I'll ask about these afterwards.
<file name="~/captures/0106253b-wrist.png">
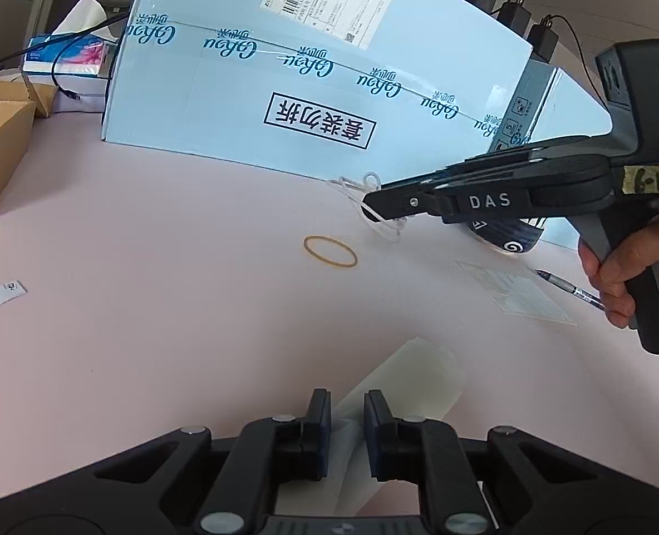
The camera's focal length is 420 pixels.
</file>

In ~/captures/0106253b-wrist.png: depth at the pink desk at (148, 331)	17.6 cm
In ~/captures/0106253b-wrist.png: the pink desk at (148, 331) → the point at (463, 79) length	47.5 cm
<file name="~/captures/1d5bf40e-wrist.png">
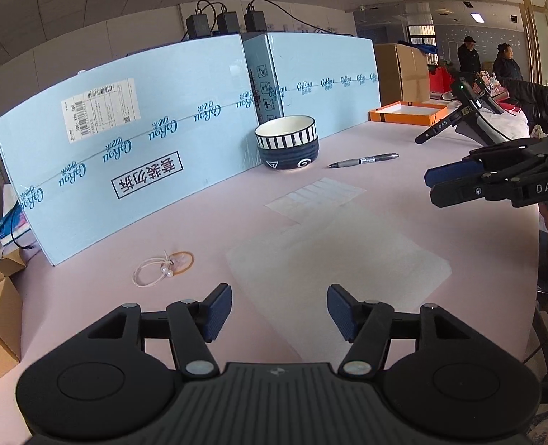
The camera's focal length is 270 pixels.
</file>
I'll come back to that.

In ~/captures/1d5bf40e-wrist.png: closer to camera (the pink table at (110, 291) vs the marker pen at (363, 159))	the pink table
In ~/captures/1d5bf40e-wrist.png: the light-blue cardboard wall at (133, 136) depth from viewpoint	38.8 cm
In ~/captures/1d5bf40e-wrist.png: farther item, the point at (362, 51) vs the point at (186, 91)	the point at (362, 51)
